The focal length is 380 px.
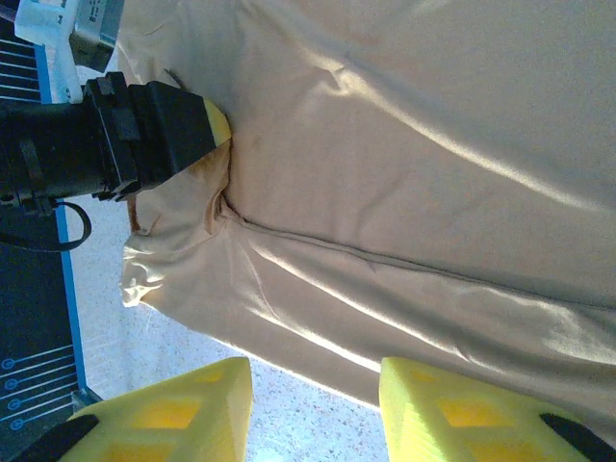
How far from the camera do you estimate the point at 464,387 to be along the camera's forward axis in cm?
7.4

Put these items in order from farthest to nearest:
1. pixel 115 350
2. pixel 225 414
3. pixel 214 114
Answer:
pixel 115 350
pixel 214 114
pixel 225 414

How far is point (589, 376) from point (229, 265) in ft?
0.822

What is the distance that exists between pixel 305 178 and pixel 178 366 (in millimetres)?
275

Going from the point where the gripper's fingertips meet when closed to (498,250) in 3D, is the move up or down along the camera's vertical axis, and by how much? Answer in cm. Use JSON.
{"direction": "up", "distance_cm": 2.7}

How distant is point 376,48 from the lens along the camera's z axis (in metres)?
0.208

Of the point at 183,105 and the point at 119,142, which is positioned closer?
the point at 119,142

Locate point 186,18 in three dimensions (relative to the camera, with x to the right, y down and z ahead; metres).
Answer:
(-0.107, -0.188, 0.324)

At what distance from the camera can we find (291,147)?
259 millimetres

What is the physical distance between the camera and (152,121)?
0.766ft

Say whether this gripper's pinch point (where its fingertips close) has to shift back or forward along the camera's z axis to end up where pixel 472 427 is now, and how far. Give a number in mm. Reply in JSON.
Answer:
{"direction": "back", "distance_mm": 34}

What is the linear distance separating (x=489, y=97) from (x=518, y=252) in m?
0.073

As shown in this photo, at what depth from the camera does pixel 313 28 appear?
0.235 metres

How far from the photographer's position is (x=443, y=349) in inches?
7.96

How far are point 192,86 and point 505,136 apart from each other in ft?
0.860

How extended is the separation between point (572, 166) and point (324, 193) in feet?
0.438

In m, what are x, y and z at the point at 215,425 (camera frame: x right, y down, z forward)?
(-0.016, 0.033, 0.064)

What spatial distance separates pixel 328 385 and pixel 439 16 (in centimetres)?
23.1

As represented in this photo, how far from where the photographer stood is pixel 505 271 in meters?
0.177

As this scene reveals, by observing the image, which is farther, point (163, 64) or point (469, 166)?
point (163, 64)

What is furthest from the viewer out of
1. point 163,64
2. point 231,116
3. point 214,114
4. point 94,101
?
point 163,64

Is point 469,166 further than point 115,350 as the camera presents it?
No

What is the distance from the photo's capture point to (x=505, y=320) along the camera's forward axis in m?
0.179

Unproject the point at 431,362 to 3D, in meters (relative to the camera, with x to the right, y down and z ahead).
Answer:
(0.068, 0.071, 0.208)

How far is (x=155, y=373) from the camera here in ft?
1.476

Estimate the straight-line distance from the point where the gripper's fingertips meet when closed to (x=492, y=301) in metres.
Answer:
0.125

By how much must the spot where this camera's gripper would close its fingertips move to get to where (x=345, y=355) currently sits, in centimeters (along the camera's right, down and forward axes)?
(2.2, 4.5, 15.6)
